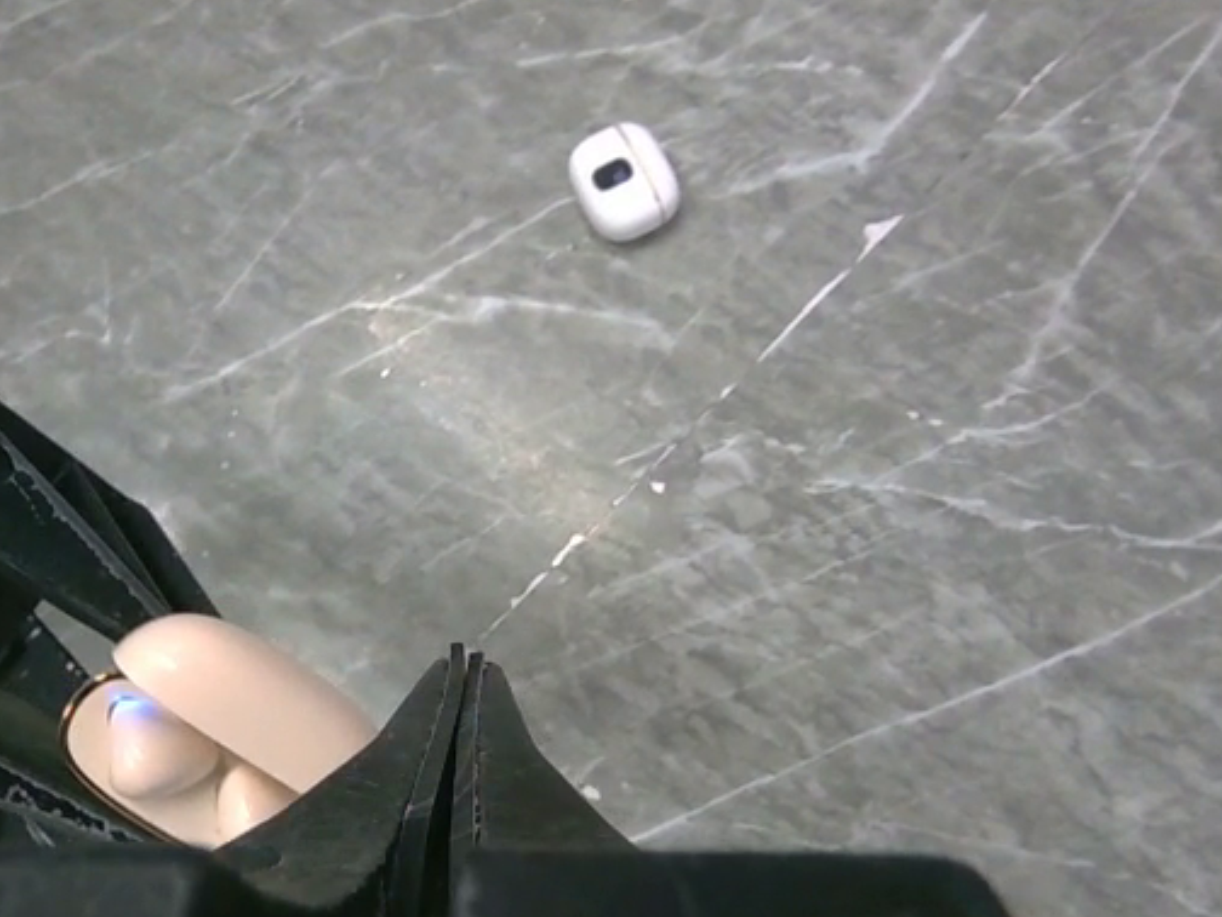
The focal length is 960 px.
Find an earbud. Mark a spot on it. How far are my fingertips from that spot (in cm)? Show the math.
Where the fingertips would meet: pixel (466, 683), depth ≈ 14.9 cm
Earbud: pixel (161, 753), depth ≈ 15.7 cm
Forward = object depth - fingertip depth = 15.7 - 14.9 = 0.8 cm
Right of the fingertips ≈ -5.1 cm
Down from the fingertips ≈ 1.3 cm
Straight-line distance = √(forward² + right² + down²) = √(0.8² + (-5.1)² + 1.3²) = 5.3 cm
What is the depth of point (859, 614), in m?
0.427
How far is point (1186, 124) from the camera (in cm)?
44.4
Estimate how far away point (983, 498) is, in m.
0.429
